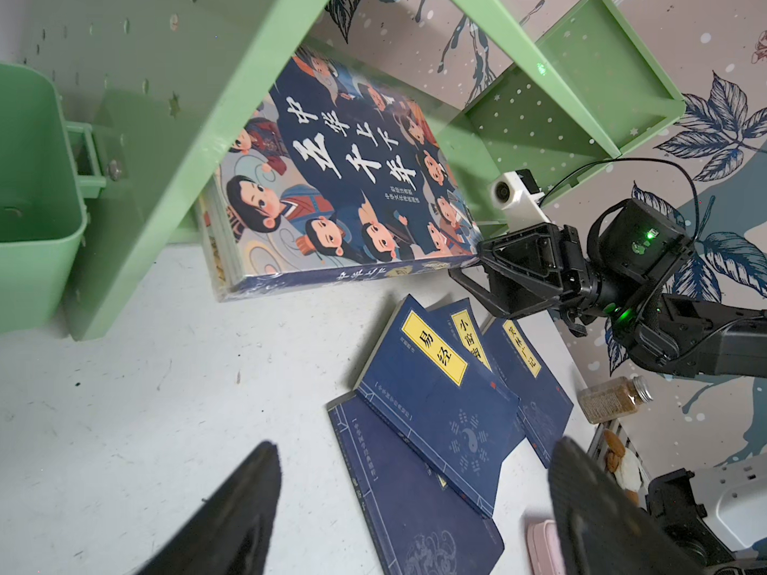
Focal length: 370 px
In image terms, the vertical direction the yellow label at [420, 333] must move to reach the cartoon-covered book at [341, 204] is up.
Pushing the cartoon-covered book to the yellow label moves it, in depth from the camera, farther
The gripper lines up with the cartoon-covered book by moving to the left.
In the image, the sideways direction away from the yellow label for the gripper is left.
